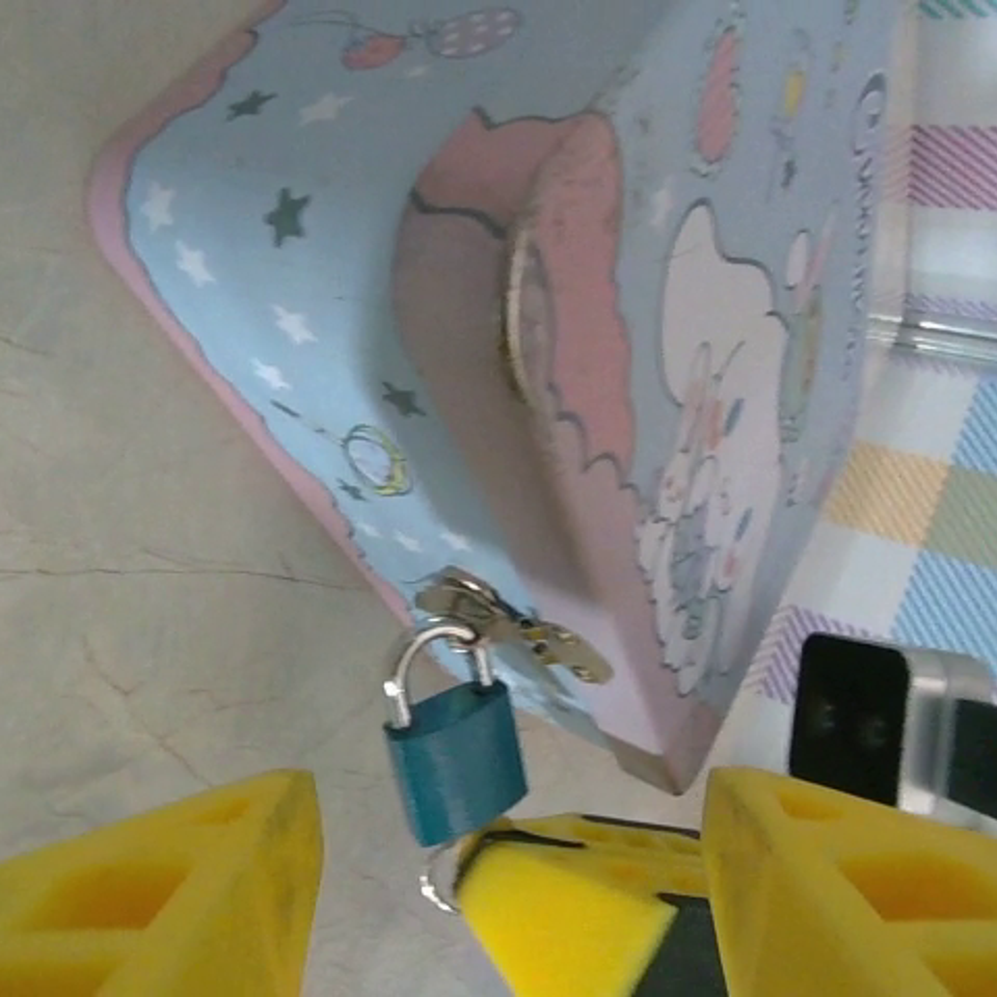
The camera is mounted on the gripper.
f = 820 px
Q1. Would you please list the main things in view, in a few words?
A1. Cartoon box, padlock, metal latch, yellow gripper fingers, yellow-and-black object, black-and-silver device, checked cloth

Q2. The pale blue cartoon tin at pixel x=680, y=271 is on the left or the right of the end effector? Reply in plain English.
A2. Going by the photo, right.

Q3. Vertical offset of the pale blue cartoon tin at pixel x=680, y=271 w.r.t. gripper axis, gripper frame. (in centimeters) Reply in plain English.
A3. You need 5.3cm up.

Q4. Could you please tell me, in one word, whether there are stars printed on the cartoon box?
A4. Yes

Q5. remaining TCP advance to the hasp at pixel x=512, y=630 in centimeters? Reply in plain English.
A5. 4.5cm forward.

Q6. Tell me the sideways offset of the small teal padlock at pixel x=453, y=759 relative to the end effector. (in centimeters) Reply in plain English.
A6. Probably 1.0cm to the left.

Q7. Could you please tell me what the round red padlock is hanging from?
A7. The padlock is teal and boxy; it hangs from a metal latch.

